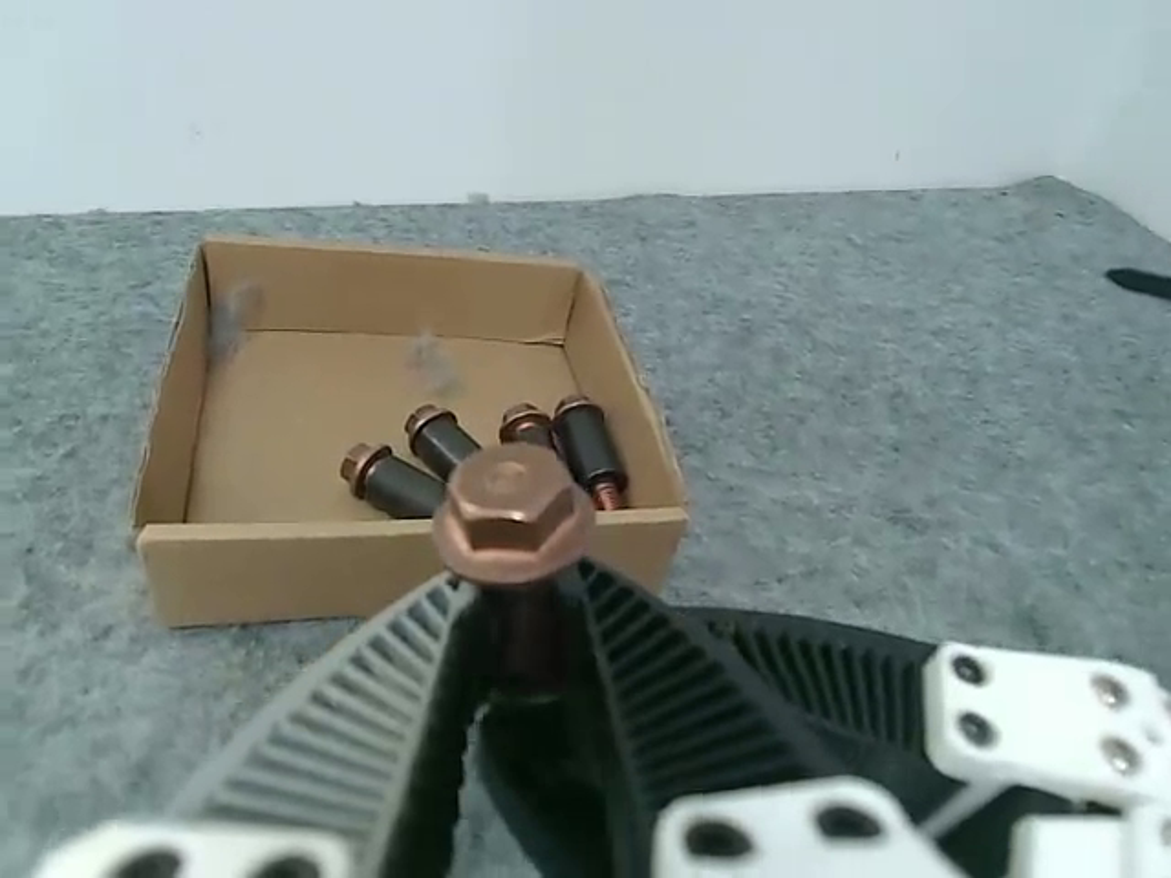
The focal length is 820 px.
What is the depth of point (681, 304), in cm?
44.8
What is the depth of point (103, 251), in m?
0.383
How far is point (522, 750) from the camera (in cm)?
13.6
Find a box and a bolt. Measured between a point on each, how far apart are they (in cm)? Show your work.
Box: pixel (330, 567), depth: about 24.4 cm
Bolt: pixel (516, 509), depth: about 10.9 cm
Offset in the image plane: about 7.2 cm
Depth offset = 24.4 - 10.9 = 13.5 cm
Total distance = sqrt(offset in the image plane^2 + depth offset^2) = sqrt(7.2^2 + 13.5^2) = 15.3 cm
